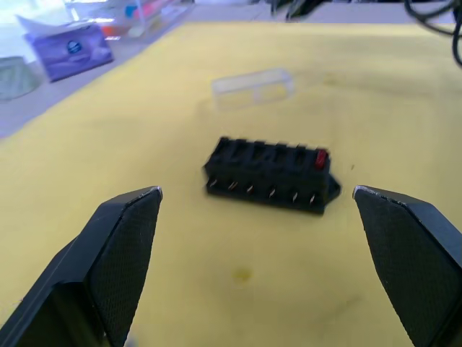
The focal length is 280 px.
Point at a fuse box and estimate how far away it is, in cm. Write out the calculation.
Position in the image: (269, 173)
Endpoints: (207, 161), (339, 184)
Size in the image = √((339 − 207)² + (184 − 161)²) = 134 px
Actual size ≈ 10.3 cm
Depth = focal length × actual size / size in the image = 280 × 10.3 / 134 = 21.5 cm
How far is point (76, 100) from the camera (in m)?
0.381
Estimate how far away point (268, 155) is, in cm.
21.7
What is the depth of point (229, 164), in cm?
21.6
